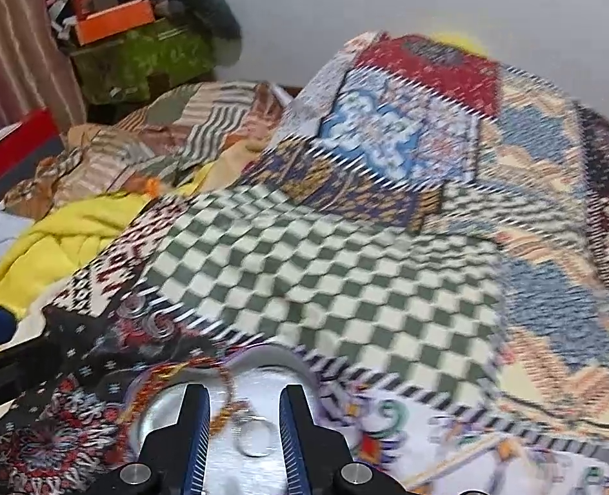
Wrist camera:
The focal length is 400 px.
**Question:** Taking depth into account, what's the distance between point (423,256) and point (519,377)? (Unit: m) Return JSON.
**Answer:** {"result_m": 0.121}

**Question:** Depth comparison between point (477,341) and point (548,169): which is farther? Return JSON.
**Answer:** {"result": "point (548,169)"}

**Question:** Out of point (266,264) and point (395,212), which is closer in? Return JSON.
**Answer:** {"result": "point (266,264)"}

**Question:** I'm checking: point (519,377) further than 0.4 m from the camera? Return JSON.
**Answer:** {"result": false}

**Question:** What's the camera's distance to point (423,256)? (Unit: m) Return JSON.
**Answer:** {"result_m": 0.295}

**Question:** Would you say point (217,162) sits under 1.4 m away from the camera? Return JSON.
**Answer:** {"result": true}

